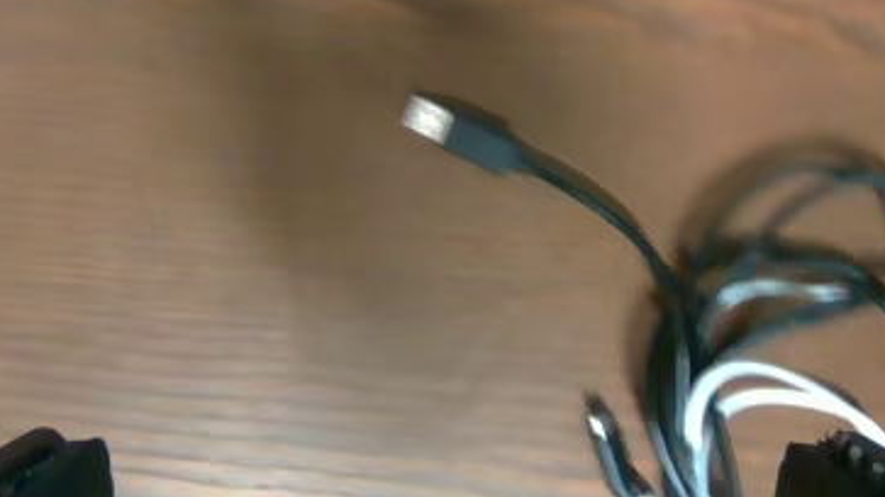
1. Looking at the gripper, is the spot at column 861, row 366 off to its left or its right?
To center on the spot at column 861, row 366, the arm must translate right.
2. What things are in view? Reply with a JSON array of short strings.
["wooden surface", "black cables", "white cable", "cable connectors", "gripper fingertips"]
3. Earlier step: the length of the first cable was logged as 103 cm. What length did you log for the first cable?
103 cm
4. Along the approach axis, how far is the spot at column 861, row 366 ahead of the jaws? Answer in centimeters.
For the fingertips to be even with the spot at column 861, row 366, the arm must advance 16.7cm.
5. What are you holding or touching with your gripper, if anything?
I don't appear to be holding anything; the space between the fingers shows only the surface and some cables lying on it.
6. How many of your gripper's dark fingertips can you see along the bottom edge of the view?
Two dark fingertips are visible, one in each bottom corner.
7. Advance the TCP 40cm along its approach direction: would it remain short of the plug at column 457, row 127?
no
